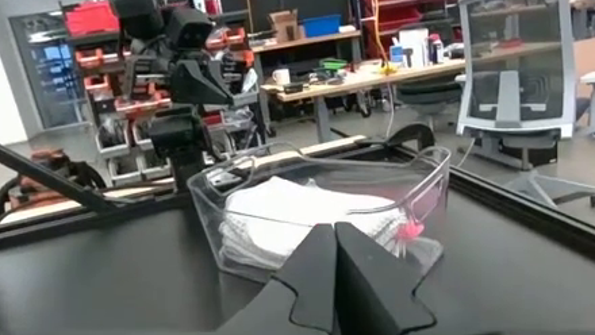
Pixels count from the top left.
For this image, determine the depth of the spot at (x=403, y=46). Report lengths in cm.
242.0 centimetres
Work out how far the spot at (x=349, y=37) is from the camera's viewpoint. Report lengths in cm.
421.3 centimetres
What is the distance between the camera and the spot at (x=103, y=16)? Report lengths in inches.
85.5 inches
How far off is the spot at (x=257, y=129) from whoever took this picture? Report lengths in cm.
235.0 centimetres
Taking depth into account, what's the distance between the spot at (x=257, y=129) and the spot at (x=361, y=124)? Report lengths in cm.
197.4 centimetres
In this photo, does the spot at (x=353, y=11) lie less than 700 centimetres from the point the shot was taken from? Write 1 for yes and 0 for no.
1
